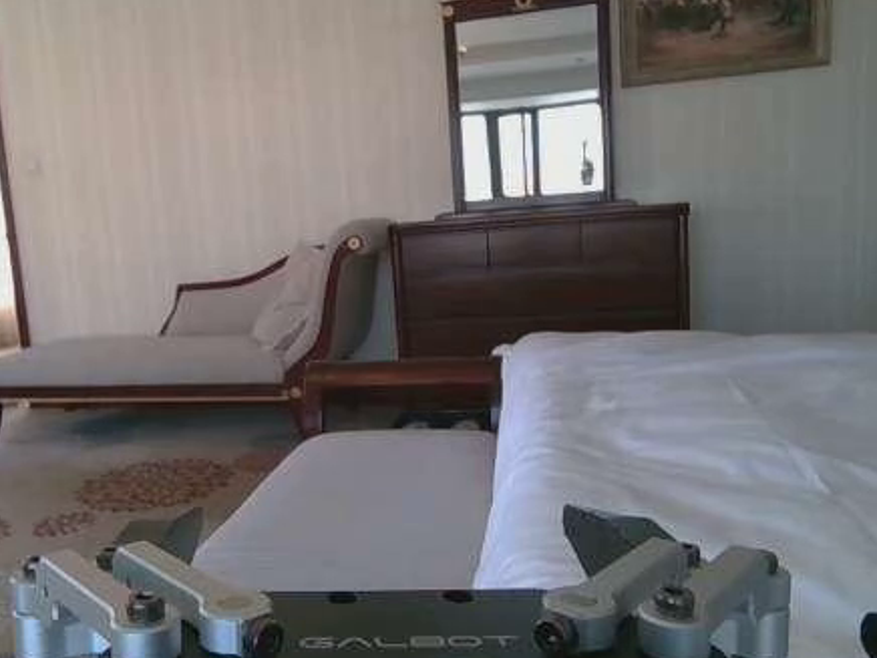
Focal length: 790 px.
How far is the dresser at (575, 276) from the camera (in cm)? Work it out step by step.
Real size ~ 112.7 cm
Edge pixels: (397, 291), (686, 267)
Size in pixels = sqrt((686 - 397)**2 + (291 - 267)**2) = 290 px
Depth = focal length * real size / size in pixels = 790 * 112.7 / 290 = 307.0 cm
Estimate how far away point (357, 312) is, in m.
3.412
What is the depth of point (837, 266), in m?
3.319
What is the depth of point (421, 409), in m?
3.362
